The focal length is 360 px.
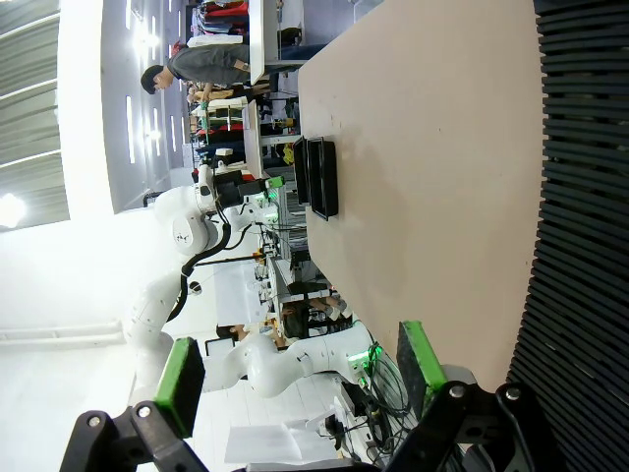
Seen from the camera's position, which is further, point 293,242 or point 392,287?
point 293,242

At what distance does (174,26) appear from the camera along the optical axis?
557.6 cm

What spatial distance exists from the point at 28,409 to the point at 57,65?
413.4 cm

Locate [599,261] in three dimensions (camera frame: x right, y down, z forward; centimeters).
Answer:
(19.2, 1.2, 18.7)

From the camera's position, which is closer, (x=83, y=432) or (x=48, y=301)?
(x=83, y=432)

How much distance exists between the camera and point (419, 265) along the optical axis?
479 mm

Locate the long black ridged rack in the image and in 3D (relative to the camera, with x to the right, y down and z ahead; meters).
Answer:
[581,198], at (0.183, -0.031, 0.197)

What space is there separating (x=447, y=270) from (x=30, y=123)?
4.831 metres

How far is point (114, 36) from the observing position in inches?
141.57

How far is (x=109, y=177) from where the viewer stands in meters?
3.739

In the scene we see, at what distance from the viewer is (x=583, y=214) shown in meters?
0.198

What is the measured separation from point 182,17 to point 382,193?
23.282 feet

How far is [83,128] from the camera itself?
341.5cm

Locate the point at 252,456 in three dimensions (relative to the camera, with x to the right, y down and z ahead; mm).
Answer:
(-250, 840, 1215)

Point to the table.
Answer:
[431,158]

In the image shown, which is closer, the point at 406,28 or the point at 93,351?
the point at 406,28

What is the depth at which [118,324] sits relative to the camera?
4093mm

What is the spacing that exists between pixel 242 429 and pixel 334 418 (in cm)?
44.1

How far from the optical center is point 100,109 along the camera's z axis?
343.7cm
